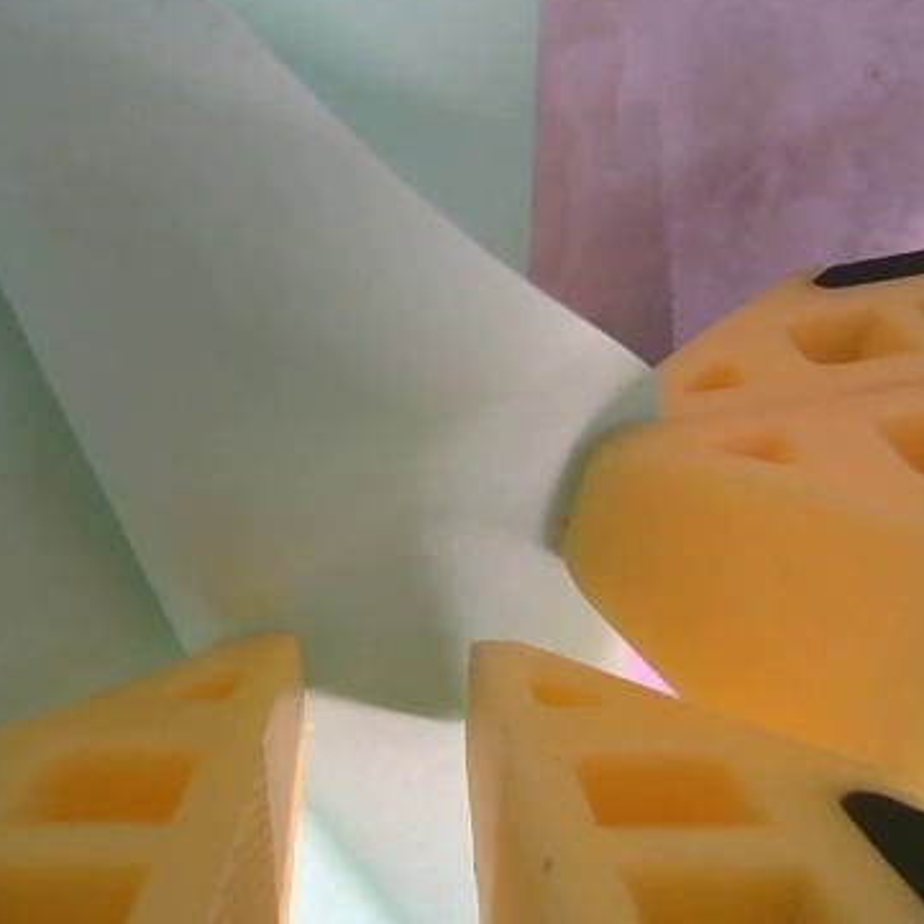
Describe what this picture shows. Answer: A close-up of yellow-orange gripper fingers around a pale, smooth sheet, with pale green and purple areas behind it.
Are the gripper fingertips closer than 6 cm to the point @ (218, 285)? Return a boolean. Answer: true
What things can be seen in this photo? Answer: Yellow-orange gripper fingers, a pale greenish-grey sheet of material, and a pinkish-purple surface.
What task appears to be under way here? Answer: Grippers seem to be handling or folding a thin, pale sheet of material.
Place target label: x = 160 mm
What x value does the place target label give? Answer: 160 mm
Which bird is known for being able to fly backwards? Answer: The hummingbird
